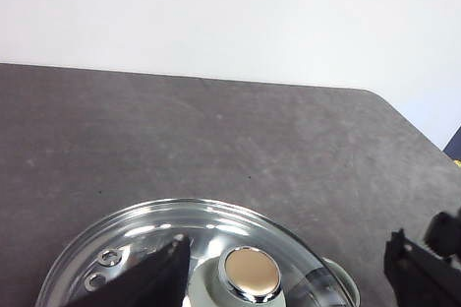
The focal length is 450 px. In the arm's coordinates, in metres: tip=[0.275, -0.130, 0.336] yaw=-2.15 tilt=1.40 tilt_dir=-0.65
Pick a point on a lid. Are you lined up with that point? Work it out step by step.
Lid: pixel (134, 247)
Going straight down, the gripper lands: below the picture
Error right in the picture ≈ -0.058 m
Error up in the picture ≈ 0.177 m
Picture right, in the arm's axes = (cos(yaw), sin(yaw)) = (cos(-2.15), sin(-2.15)) = (-0.547, -0.837)
Picture up, in the arm's axes = (-sin(yaw), cos(yaw)) = (0.837, -0.547)
Move = error right · picture right + error up · picture up = -0.058 · (-0.547, -0.837) + 0.177 · (0.837, -0.547) = (0.180, -0.048) m
Target = tip + move = (0.275, -0.130) + (0.180, -0.048) = (0.455, -0.178) m
Length of the move = √(0.180² + (-0.048)²) = 0.186 m
Lined up (within 0.02 m)? 0.186 ≥ 0.02, so no
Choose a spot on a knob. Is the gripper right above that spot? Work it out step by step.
Knob: pixel (252, 274)
Going straight down, the gripper lands: below the picture
Error right in the picture ≈ 0.025 m
Error up in the picture ≈ 0.112 m
Picture right, in the arm's axes = (cos(yaw), sin(yaw)) = (cos(-2.15), sin(-2.15)) = (-0.547, -0.837)
Picture up, in the arm's axes = (-sin(yaw), cos(yaw)) = (0.837, -0.547)
Move = error right · picture right + error up · picture up = 0.025 · (-0.547, -0.837) + 0.112 · (0.837, -0.547) = (0.080, -0.082) m
Target = tip + move = (0.275, -0.130) + (0.080, -0.082) = (0.355, -0.212) m
Length of the move = √(0.080² + (-0.082)²) = 0.115 m
Lined up (within 0.02 m)? 0.115 ≥ 0.02, so no
